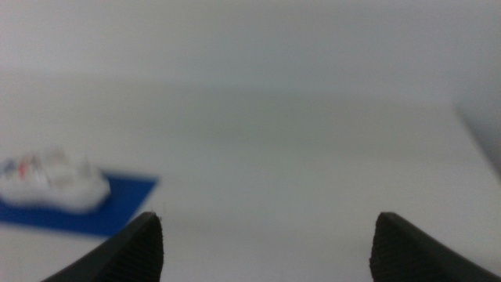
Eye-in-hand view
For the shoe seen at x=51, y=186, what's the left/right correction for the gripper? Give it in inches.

8.3 inches to the left

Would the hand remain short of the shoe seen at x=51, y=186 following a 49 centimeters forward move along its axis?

no

